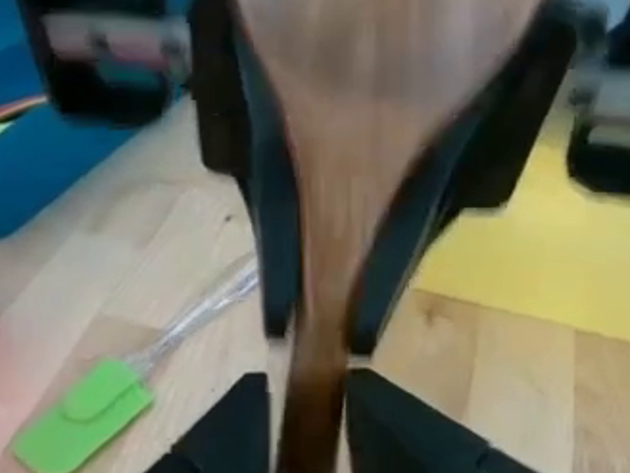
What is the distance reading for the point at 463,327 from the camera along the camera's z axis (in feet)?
1.093

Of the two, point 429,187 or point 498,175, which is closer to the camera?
point 429,187

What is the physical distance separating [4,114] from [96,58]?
29.4 centimetres

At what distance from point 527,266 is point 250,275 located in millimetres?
142

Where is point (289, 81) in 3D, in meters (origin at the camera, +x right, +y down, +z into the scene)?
(-0.005, -0.026, 0.106)

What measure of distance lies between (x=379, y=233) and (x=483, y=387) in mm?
219

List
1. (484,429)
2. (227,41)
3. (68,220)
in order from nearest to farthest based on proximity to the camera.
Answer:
(227,41) → (484,429) → (68,220)

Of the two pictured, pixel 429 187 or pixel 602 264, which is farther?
pixel 602 264

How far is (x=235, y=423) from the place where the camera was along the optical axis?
81mm

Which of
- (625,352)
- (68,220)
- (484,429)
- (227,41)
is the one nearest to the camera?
(227,41)

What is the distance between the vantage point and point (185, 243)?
36.2 centimetres

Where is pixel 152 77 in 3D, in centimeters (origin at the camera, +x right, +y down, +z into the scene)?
(-4.5, -4.3, 17.0)

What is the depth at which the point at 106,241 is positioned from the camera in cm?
35.6

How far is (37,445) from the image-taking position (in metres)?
0.257

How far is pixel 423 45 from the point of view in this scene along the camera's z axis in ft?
0.334

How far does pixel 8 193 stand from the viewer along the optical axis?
1.086 feet

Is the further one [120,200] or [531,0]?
[120,200]

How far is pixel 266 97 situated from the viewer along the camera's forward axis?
11.1cm

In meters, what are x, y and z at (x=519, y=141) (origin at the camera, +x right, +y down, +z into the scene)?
(0.046, -0.021, 0.150)

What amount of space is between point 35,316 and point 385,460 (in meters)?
0.278

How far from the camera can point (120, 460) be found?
0.259 m

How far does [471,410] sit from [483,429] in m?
0.011
